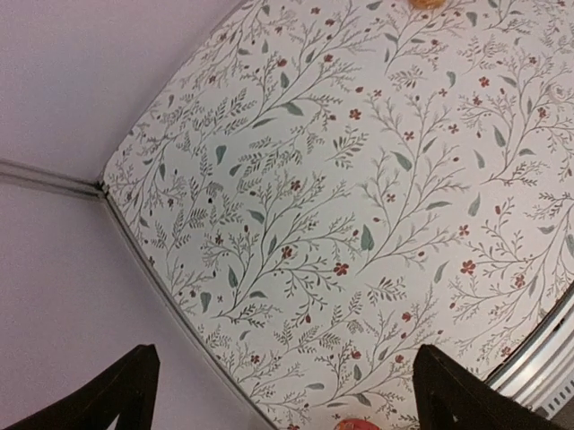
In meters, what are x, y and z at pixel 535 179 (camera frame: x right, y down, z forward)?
(0.328, -0.041, 0.304)

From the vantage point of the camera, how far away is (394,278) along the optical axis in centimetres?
35.7

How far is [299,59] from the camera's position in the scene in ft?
1.429

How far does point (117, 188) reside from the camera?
53.6 cm

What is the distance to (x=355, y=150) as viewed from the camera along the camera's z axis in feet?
1.284

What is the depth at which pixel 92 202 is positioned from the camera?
1.871 feet

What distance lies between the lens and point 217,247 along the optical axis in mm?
443

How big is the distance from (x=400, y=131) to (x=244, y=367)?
0.397 m

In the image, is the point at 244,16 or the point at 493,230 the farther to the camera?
the point at 244,16

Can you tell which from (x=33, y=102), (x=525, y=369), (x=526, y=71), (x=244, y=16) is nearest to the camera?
(x=525, y=369)

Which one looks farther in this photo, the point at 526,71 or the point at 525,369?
the point at 526,71

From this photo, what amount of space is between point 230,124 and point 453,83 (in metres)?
0.337

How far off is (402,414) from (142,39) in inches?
27.76

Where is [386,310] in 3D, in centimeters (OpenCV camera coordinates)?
(12.7, 12.4, 35.4)

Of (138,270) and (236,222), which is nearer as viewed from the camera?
(236,222)

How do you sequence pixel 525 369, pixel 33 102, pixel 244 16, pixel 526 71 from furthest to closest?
pixel 244 16 → pixel 33 102 → pixel 526 71 → pixel 525 369

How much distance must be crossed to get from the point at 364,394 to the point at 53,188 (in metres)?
0.641

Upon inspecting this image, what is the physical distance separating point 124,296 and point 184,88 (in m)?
0.382

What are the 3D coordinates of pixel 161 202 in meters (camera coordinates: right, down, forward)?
(-0.207, -0.015, 0.490)

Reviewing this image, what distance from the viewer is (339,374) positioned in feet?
1.186

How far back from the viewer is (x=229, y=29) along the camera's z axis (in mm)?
492

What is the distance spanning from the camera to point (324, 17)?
1.415 feet

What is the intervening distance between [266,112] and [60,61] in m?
0.349
